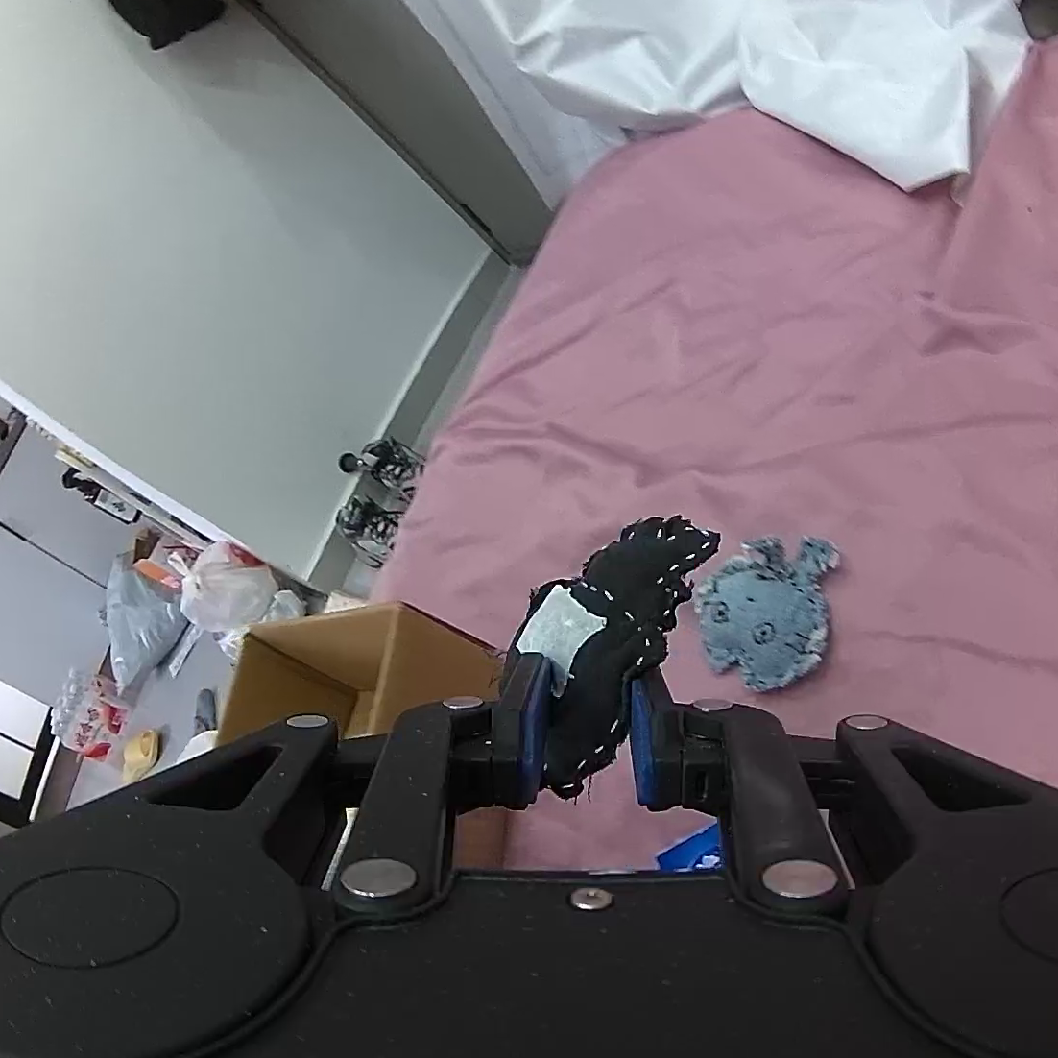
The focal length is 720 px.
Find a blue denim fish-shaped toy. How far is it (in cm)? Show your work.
Pixel: (767, 617)
Endpoints: (751, 689), (771, 537)
Apparent span = sqrt((771 - 751)^2 + (689 - 537)^2) = 153 px
Physical span ≈ 6.3 cm
Distance = focal length * physical span / apparent span = 720 * 6.3 / 153 = 29.6 cm
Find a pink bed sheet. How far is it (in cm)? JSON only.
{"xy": [1005, 368], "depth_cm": 27.9}
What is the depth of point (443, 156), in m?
1.471
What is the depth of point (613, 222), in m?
0.559
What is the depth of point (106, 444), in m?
1.097
